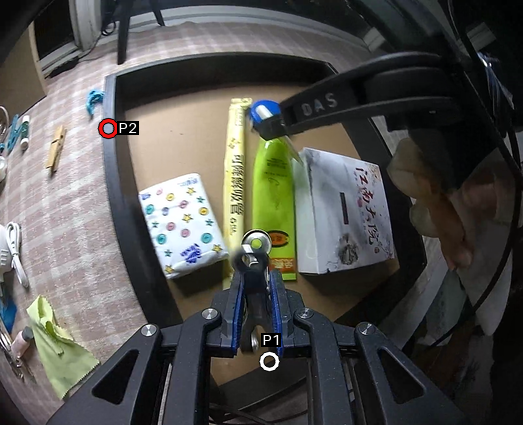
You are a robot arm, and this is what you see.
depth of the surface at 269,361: 6.8 in.
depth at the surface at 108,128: 5.0 in.
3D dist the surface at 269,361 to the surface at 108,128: 10.8 in.
